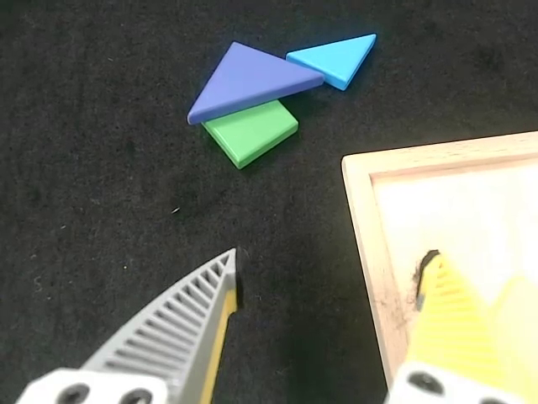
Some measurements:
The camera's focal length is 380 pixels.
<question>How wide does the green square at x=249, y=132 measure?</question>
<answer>2.2cm or so.</answer>
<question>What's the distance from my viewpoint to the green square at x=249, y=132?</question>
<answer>Around 17.4cm.</answer>
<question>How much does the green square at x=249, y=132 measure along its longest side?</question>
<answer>3.5cm.</answer>
